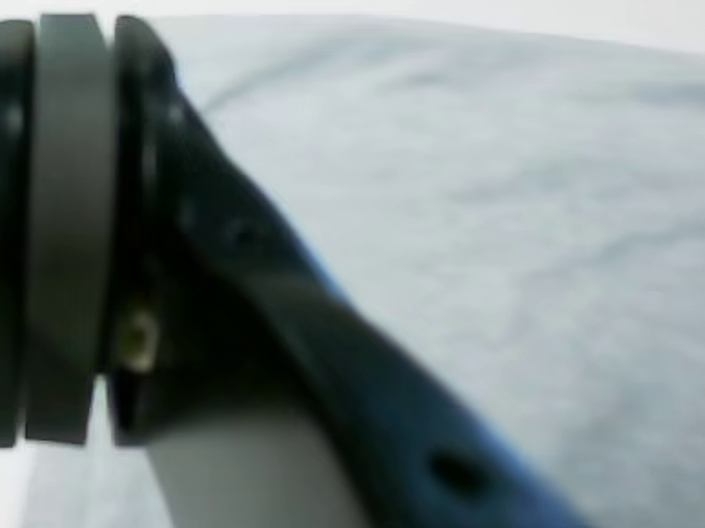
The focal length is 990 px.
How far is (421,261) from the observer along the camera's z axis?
1.349 ft

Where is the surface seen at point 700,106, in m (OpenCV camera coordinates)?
(0.154, -0.075, 0.511)

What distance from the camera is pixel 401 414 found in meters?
0.073

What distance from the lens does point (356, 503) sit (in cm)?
6.7

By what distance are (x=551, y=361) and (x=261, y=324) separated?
32.2cm

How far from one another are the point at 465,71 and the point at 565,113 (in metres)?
0.047

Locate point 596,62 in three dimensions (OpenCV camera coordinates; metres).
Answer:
(0.113, -0.099, 0.518)

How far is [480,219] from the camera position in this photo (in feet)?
1.426

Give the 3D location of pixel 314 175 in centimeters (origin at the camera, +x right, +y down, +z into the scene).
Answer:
(-1.7, -3.8, 43.1)

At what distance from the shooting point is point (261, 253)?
0.282ft

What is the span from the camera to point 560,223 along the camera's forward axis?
0.443 metres

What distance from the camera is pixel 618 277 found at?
1.410 ft

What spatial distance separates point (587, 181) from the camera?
1.521 ft

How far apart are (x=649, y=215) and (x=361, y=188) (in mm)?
118

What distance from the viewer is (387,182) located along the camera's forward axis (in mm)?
438
